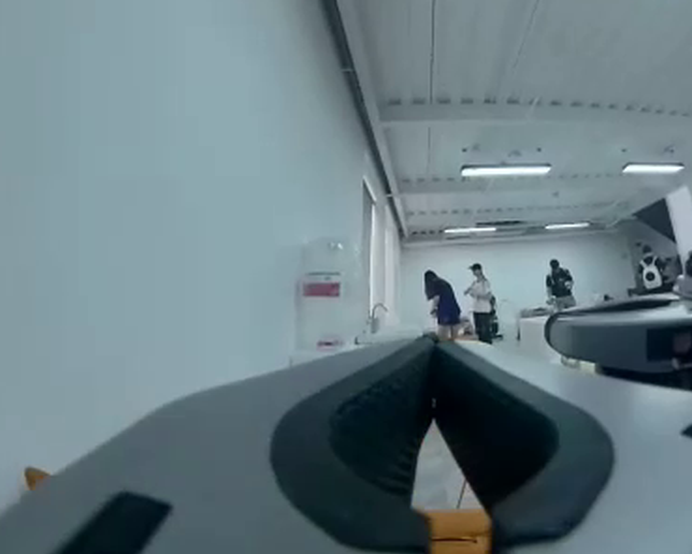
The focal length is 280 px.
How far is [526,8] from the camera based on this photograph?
1048mm

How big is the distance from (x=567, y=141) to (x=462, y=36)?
2.202 metres

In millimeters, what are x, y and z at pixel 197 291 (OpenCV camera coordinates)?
(-385, 47, 748)

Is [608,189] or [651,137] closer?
[651,137]

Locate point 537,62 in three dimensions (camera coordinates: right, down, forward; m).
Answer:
(1.493, -1.717, 1.487)

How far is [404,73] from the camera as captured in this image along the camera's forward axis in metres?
1.918

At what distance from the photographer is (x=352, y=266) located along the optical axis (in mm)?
1278

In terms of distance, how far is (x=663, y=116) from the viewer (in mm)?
1561

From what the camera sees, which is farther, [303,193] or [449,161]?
[449,161]

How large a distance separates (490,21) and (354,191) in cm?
174.7

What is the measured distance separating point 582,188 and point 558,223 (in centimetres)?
102.7

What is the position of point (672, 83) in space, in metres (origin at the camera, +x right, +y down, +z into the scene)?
(3.123, -1.750, 1.107)

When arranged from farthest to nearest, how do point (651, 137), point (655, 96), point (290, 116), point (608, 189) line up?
point (608, 189)
point (651, 137)
point (655, 96)
point (290, 116)

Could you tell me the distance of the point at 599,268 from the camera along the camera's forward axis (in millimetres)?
4543

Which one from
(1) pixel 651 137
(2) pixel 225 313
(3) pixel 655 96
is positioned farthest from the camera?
(1) pixel 651 137

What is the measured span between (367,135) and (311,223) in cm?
189.1

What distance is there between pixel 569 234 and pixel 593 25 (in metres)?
4.907

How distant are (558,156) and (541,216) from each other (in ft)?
6.415

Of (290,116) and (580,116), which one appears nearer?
(290,116)

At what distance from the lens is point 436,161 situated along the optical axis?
3386mm

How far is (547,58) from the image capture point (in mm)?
1420

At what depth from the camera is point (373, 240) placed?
12.982 feet

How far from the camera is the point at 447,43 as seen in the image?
152.3 centimetres
